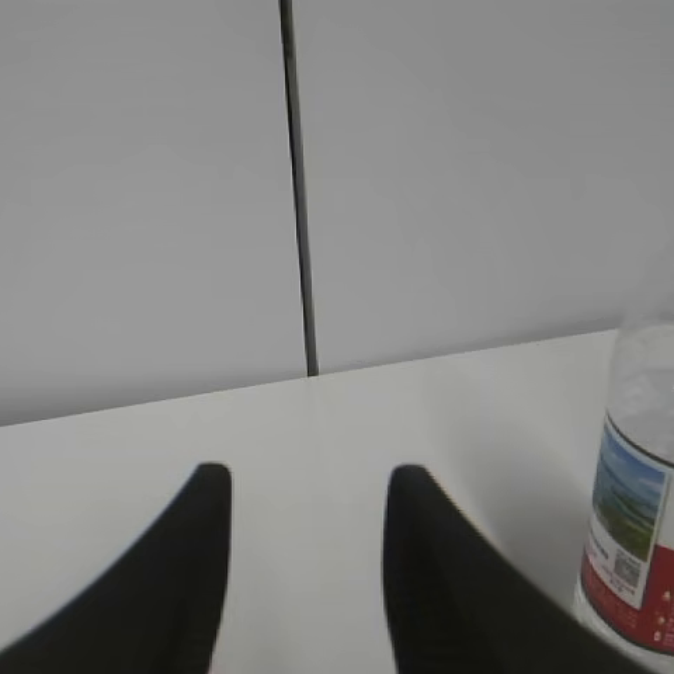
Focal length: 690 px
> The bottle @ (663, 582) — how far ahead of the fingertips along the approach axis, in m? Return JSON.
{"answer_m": 0.099}
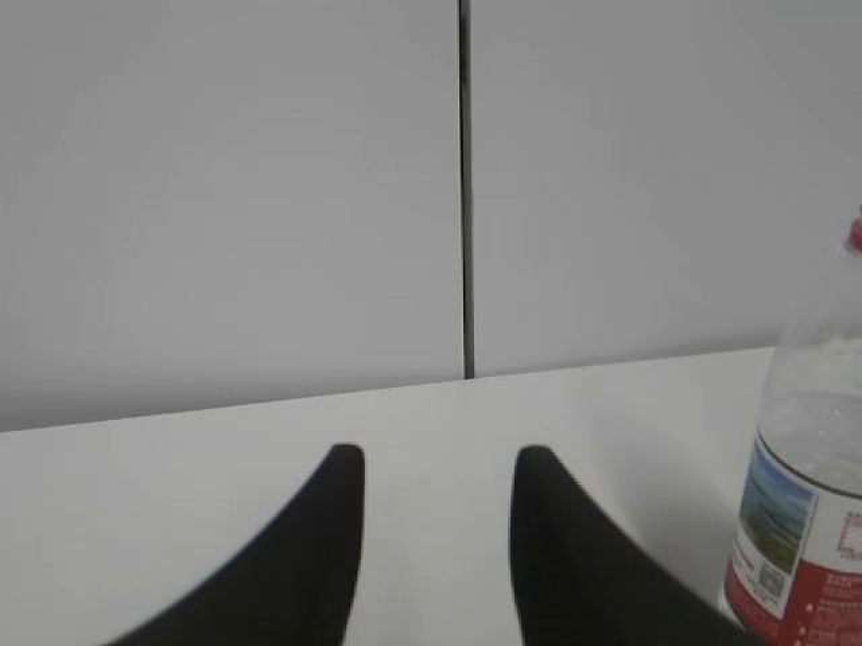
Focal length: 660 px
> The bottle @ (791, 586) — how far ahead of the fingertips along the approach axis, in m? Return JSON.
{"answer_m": 0.097}
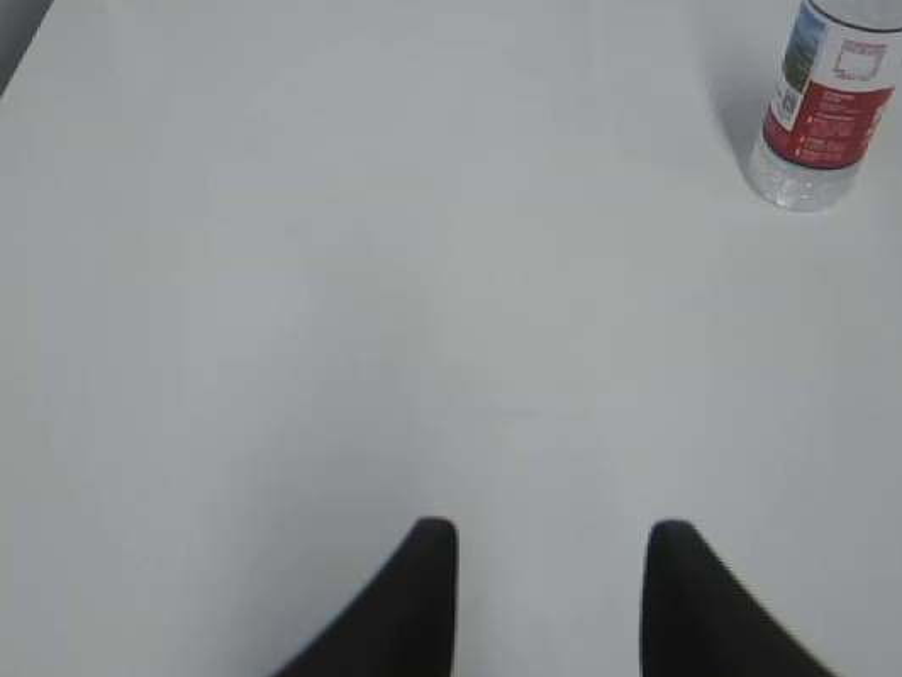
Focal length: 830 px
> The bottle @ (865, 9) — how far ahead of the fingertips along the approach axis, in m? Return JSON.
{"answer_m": 0.329}
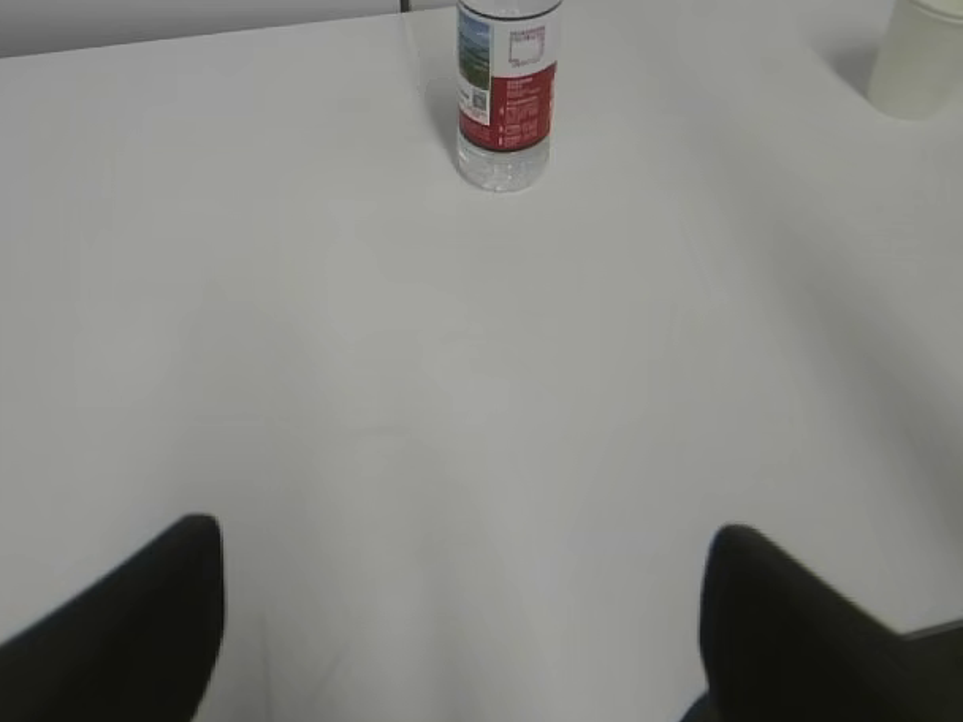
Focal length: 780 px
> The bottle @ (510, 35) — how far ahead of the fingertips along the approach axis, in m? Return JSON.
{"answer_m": 0.349}
